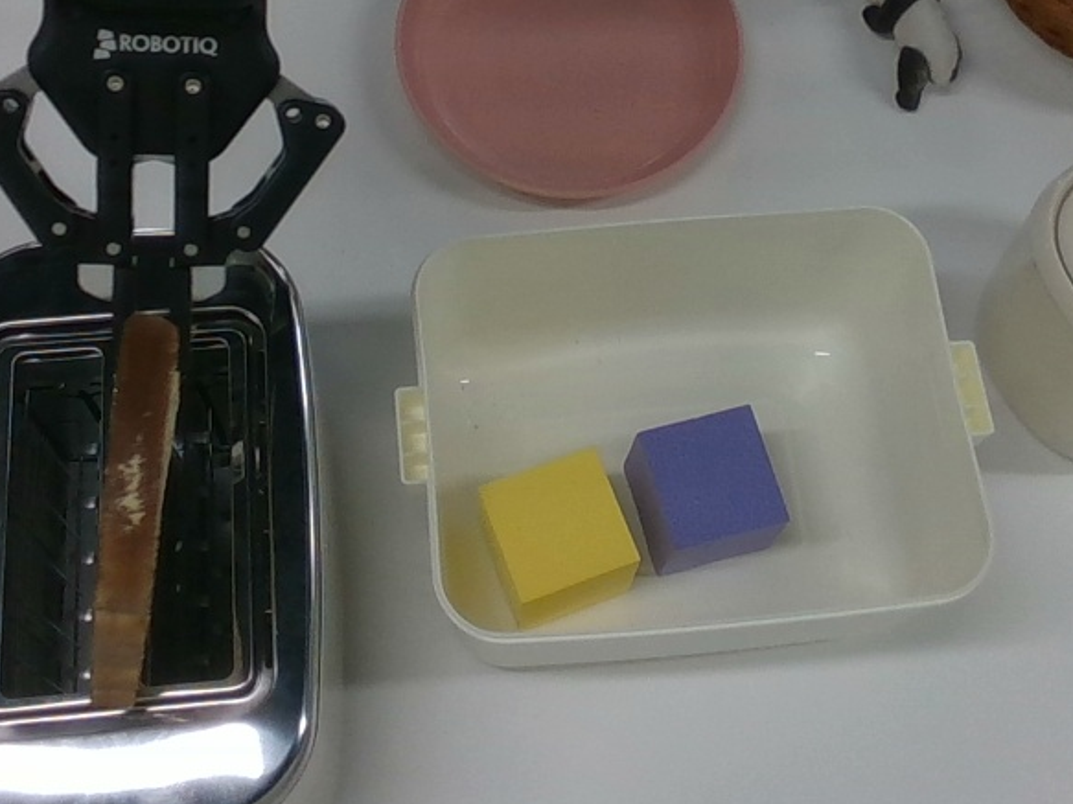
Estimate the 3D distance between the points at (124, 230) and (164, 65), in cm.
5.8
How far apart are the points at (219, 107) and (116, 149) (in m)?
0.04
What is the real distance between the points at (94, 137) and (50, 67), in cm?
2.8
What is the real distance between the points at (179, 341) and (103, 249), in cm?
4.1
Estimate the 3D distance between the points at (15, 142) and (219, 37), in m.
0.08
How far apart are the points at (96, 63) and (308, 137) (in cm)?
7.5
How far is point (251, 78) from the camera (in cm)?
56.2
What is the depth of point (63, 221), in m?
0.56
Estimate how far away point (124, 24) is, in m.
0.55
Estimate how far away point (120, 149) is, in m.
0.55
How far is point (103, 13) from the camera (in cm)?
54.9
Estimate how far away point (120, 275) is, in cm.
56.3
